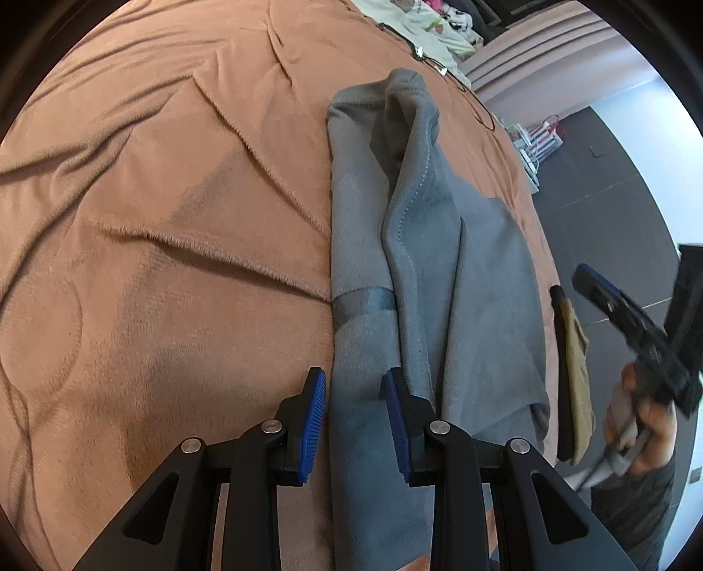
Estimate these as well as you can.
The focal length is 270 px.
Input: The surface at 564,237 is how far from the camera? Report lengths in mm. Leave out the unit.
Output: 1147
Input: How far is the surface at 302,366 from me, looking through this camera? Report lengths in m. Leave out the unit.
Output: 0.114
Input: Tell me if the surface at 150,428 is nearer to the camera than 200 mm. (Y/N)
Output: Y.
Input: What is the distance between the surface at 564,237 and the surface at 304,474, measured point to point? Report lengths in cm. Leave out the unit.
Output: 167.3
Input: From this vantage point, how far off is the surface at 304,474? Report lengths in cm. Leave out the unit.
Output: 6.4
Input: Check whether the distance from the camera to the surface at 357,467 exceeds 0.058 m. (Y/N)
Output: Y.
